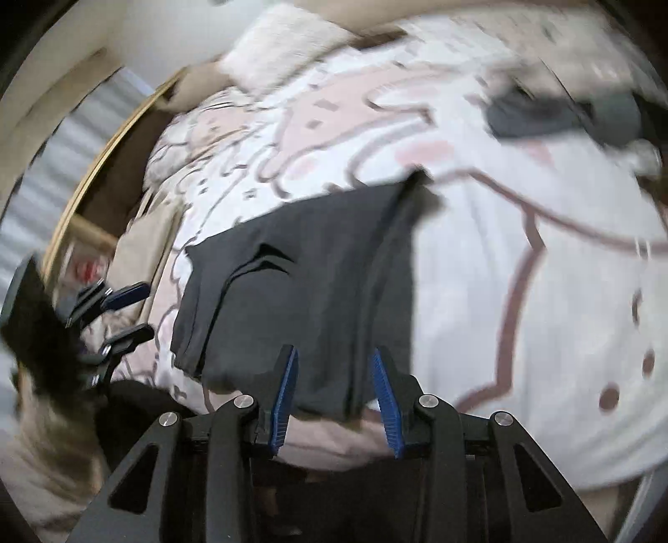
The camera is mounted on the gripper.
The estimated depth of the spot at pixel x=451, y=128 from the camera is 241 millimeters.
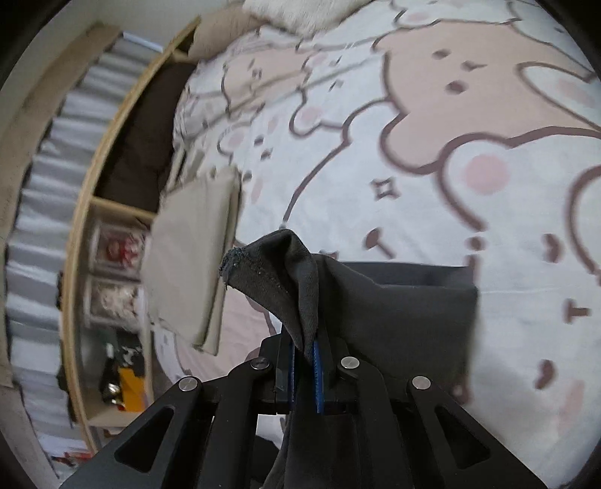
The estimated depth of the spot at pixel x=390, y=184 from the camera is 215 millimeters.
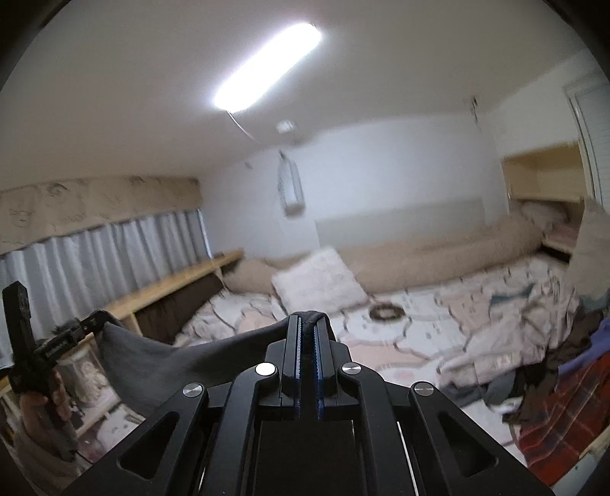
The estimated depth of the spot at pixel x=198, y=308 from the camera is 1132 millimeters.
